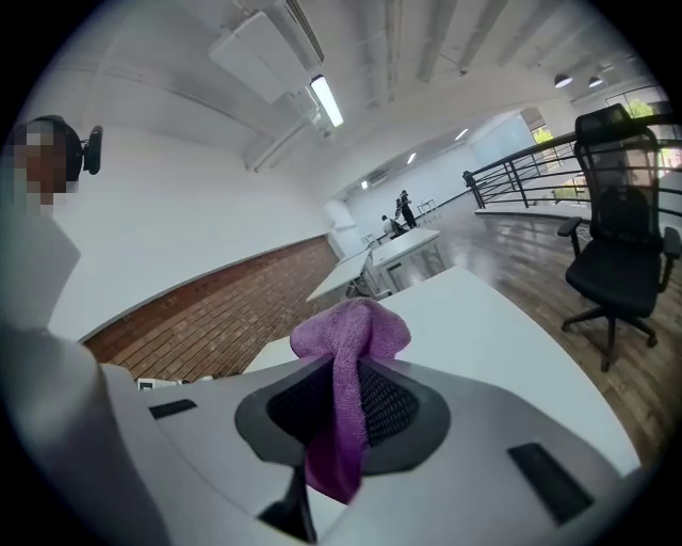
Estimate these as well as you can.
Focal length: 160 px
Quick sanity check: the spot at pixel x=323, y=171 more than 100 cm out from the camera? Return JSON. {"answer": true}
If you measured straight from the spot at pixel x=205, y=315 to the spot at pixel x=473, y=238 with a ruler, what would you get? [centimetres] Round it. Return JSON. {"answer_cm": 360}
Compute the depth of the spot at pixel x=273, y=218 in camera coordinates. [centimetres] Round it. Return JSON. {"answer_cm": 201}
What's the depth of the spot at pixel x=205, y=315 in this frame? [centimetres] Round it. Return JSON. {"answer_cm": 95}
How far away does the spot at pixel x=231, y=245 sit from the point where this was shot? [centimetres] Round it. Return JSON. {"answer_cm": 128}
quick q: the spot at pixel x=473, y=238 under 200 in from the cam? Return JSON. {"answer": true}
